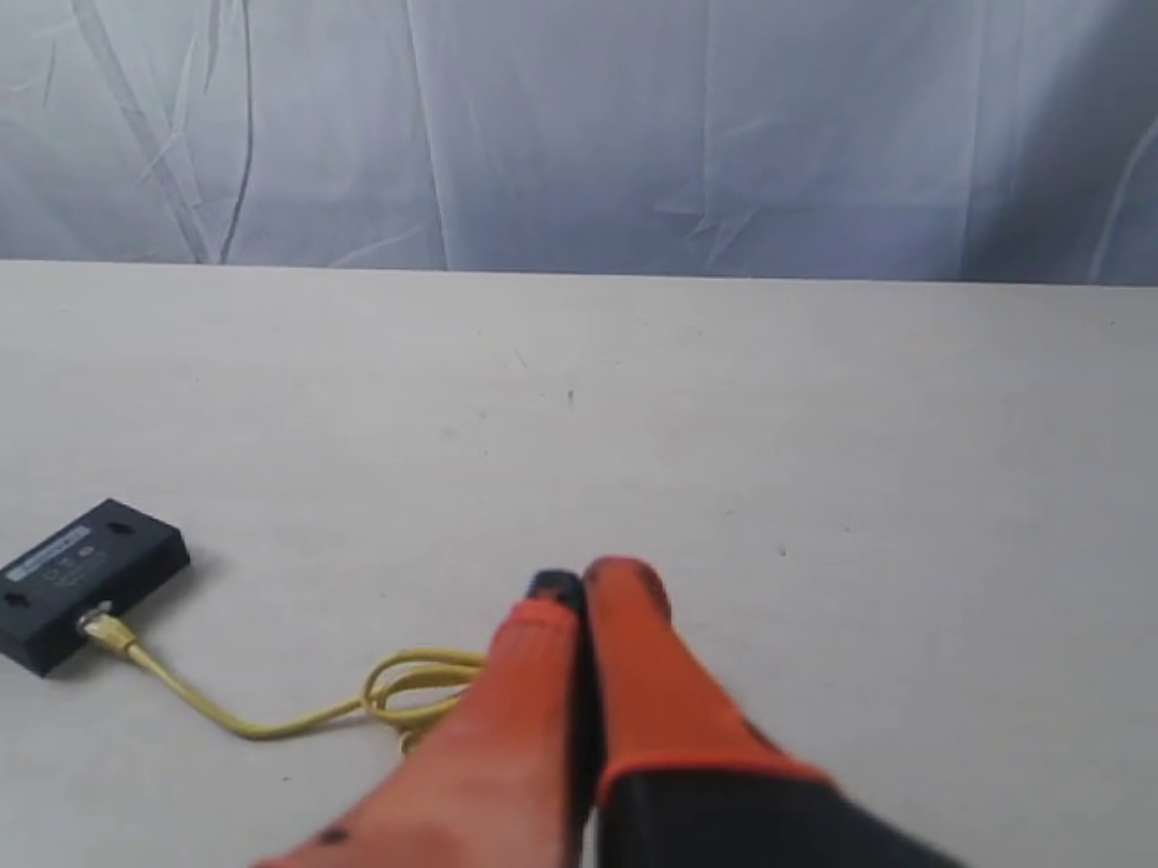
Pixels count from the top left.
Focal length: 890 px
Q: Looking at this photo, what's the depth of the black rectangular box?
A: Approximately 431 millimeters.
